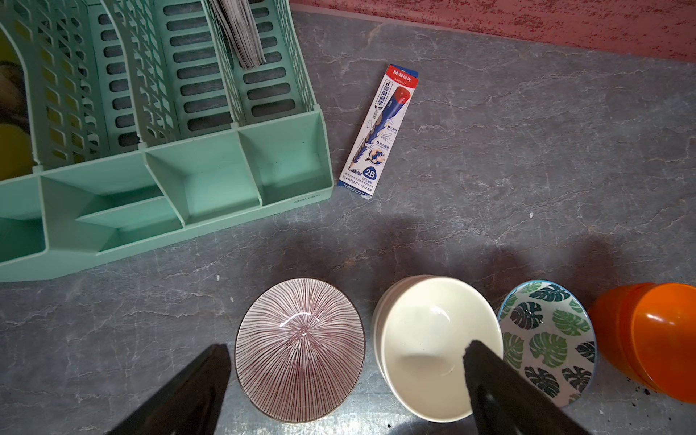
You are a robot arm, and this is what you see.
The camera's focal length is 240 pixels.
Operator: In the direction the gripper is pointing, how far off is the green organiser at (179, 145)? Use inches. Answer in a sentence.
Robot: Along the gripper's pointing direction, the green organiser at (179, 145) lies ahead of the fingertips by 6.4in.
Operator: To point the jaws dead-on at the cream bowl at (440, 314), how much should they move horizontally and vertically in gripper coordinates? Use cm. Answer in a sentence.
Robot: In gripper coordinates, pointing the fingers straight at the cream bowl at (440, 314) calls for a shift of 10.3cm right and 12.1cm down.
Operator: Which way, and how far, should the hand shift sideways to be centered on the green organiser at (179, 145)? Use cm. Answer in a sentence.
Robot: In the left-right direction, the green organiser at (179, 145) is displaced from the claw by 15.1cm left.
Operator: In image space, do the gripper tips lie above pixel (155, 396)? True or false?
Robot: True.
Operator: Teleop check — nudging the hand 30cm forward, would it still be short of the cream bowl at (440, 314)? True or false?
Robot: false
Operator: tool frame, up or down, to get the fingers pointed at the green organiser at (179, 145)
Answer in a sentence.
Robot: To aim directly at the green organiser at (179, 145), the end effector must shift, in its own frame, up.
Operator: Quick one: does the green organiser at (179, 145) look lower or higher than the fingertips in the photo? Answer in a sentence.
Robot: The green organiser at (179, 145) is higher in the photo.
